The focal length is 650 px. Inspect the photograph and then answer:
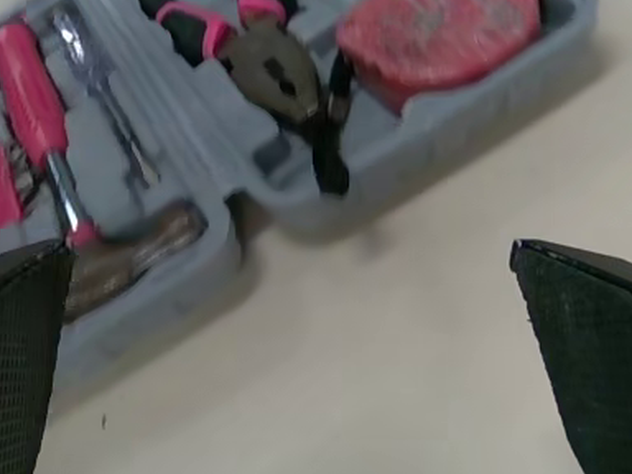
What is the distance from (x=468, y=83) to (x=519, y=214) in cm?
4.2

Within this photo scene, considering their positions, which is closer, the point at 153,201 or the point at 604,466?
the point at 604,466

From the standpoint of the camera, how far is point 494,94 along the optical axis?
189 millimetres

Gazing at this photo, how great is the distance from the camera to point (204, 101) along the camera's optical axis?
22.5 centimetres

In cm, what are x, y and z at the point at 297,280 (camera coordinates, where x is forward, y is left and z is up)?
(18.7, 0.6, -1.2)

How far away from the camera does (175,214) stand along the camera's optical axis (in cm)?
20.1

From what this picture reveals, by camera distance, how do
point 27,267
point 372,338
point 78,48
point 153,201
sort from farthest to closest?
point 78,48, point 153,201, point 372,338, point 27,267

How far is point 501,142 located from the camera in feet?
0.620

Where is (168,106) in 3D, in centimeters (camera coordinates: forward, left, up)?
(23.0, 5.5, 4.8)

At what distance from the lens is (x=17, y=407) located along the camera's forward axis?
0.074m

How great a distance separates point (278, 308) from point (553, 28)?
0.392 ft

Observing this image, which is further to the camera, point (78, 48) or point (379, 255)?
point (78, 48)

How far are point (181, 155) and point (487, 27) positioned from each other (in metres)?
0.105

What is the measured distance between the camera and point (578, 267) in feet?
0.294

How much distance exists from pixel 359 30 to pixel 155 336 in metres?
0.118

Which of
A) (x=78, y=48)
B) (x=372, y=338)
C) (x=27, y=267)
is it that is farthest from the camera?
(x=78, y=48)

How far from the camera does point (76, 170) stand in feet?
0.745

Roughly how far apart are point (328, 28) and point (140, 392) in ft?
0.449

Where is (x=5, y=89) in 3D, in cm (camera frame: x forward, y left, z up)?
(26.2, 13.5, 6.4)

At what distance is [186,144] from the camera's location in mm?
218

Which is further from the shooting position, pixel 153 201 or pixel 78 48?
pixel 78 48

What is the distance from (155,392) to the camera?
0.183 metres

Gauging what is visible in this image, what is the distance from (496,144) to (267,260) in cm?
7.4
